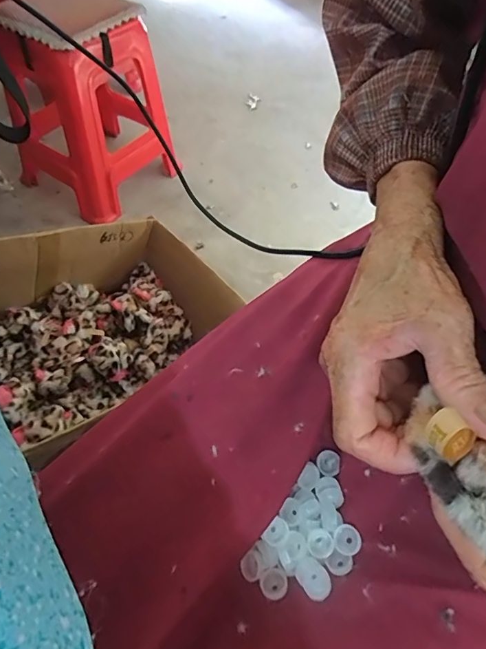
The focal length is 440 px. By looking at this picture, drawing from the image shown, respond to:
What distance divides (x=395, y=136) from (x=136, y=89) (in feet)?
5.891

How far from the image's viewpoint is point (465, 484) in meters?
0.189

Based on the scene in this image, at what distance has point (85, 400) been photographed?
0.828m

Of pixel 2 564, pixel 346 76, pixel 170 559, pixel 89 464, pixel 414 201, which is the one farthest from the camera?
pixel 346 76

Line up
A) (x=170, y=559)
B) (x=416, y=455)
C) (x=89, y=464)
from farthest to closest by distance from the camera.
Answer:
(x=89, y=464) > (x=170, y=559) > (x=416, y=455)

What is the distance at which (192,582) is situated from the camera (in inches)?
10.42

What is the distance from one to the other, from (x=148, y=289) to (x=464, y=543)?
811 millimetres

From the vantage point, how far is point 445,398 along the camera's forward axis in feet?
0.680

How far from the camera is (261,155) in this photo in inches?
59.38

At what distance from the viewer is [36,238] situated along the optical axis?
80.0cm

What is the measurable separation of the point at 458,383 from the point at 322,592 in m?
0.160

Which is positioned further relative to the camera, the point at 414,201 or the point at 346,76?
the point at 346,76

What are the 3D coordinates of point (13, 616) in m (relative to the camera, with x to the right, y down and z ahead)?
(-0.062, 0.077, 0.126)

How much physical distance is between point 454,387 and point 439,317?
0.032 meters

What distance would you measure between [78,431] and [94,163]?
805mm

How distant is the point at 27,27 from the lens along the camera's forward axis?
3.030 feet

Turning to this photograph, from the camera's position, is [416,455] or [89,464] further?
[89,464]

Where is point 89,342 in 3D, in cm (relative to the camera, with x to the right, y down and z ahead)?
(-30.9, 3.3, 88.5)

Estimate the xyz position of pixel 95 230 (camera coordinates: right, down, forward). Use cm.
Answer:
(-30.1, -19.3, 87.5)

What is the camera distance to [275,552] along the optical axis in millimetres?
298

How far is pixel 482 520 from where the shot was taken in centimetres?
18.3

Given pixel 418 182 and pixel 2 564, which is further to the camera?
pixel 418 182

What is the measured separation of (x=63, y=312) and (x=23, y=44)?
26.29 inches
